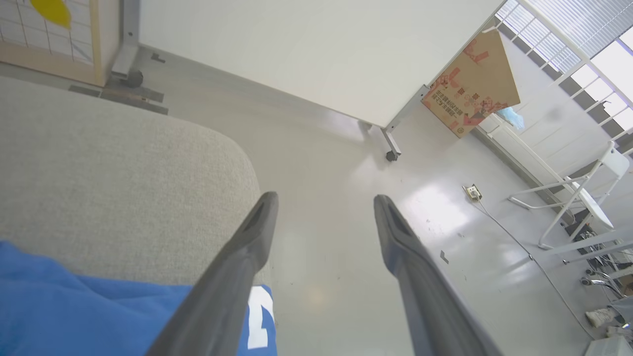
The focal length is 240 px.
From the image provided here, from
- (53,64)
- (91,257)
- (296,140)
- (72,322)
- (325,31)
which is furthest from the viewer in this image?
(296,140)

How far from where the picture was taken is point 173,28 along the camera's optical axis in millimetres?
775

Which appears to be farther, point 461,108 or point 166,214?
point 461,108

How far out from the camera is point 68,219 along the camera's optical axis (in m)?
0.200

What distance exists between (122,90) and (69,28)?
0.206 metres

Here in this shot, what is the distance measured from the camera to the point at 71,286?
163mm

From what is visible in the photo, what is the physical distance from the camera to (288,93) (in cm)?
106.7

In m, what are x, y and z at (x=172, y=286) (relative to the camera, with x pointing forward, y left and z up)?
(0.211, 0.126, -0.095)

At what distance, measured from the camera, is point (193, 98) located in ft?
3.034

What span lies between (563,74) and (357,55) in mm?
2577

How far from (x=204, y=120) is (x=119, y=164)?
68.7 centimetres

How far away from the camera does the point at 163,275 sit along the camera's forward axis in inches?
8.50

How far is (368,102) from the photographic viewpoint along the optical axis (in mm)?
1198

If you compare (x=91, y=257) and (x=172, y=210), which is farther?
(x=172, y=210)

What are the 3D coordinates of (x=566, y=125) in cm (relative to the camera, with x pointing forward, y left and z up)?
(236.0, -250.1, 52.0)

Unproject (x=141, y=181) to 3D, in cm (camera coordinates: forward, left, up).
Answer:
(25.7, 18.6, -0.4)

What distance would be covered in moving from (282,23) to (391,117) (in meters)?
0.735

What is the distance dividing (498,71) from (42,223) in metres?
2.574

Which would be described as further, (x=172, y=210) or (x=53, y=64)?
(x=53, y=64)

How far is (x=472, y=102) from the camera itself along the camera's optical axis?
2131 millimetres

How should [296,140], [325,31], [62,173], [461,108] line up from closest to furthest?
[62,173], [325,31], [296,140], [461,108]

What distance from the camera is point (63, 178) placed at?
0.708 feet

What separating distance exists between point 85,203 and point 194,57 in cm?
82.3
